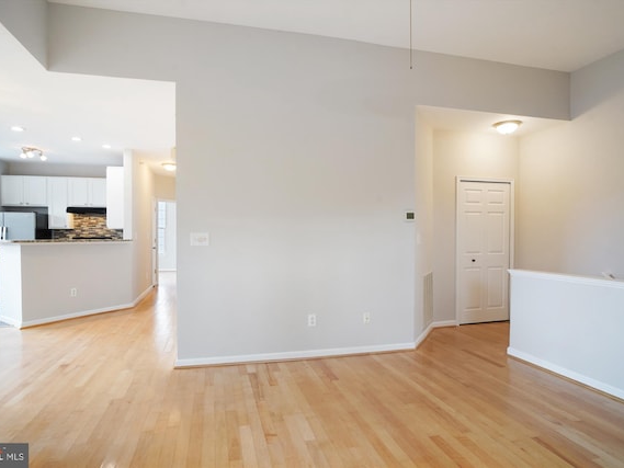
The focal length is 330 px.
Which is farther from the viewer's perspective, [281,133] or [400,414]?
[281,133]

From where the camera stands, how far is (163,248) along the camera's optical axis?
35.2 ft

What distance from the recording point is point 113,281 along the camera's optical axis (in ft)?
17.9

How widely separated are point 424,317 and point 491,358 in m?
0.89

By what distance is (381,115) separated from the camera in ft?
12.1

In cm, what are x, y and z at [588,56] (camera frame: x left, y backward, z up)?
(-325, -401, 209)

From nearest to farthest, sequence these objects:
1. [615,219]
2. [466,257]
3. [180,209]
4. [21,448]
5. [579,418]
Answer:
[21,448] → [579,418] → [180,209] → [615,219] → [466,257]

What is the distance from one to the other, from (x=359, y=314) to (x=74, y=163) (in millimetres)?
6980

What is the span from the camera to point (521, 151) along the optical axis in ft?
16.6

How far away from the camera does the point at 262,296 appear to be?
3.37m

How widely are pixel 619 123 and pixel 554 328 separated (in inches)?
101

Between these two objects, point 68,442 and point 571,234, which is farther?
point 571,234

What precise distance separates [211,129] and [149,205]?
463 cm

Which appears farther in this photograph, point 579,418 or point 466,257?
point 466,257

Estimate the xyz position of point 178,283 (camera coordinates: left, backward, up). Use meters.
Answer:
(1.29, -3.17, -0.48)

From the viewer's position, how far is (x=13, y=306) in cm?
449

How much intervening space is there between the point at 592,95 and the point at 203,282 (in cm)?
509

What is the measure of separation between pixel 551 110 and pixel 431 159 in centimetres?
158

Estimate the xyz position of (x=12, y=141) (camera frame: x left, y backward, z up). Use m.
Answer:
(4.95, -5.37, 1.52)

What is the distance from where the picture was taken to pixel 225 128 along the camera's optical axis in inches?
129

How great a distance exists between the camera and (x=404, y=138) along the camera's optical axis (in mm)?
3758

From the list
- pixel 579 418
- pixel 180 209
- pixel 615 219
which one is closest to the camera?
pixel 579 418

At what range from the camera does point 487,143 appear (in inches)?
192
